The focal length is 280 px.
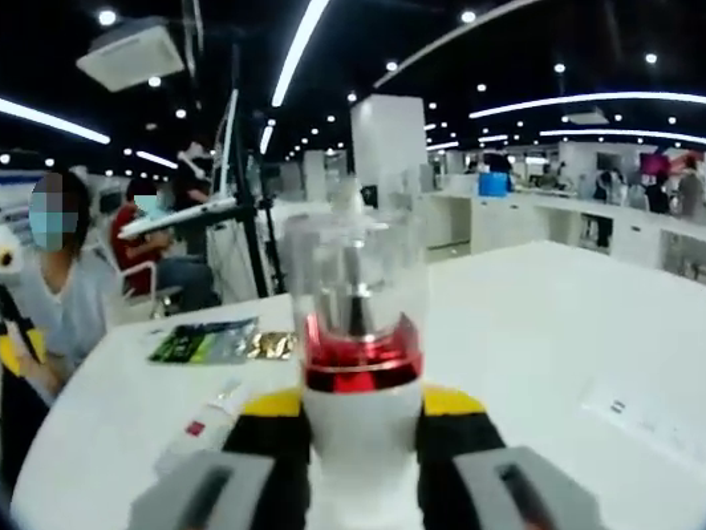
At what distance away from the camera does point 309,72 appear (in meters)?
3.446

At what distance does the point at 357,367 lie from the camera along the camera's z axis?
0.071 m

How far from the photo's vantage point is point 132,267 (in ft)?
4.283

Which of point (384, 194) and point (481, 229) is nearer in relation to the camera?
point (481, 229)

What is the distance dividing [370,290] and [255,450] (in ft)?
0.185

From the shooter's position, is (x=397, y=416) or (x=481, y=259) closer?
(x=397, y=416)

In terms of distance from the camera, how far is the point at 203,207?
499 millimetres

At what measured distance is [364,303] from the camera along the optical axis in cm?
6.7

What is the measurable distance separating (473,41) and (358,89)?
222.6cm

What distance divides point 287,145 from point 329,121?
960 mm

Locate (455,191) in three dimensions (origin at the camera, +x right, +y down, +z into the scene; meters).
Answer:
(1.243, -0.890, 3.133)

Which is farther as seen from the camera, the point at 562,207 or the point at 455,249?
the point at 455,249

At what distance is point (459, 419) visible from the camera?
76 mm

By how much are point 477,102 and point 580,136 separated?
2324mm

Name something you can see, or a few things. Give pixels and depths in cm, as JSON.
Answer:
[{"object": "white pump bottle", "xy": [364, 344], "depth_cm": 7.1}]

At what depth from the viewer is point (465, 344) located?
0.992ft

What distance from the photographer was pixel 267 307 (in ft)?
1.527

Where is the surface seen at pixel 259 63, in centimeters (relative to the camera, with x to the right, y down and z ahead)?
(-128.5, -269.8, 284.9)
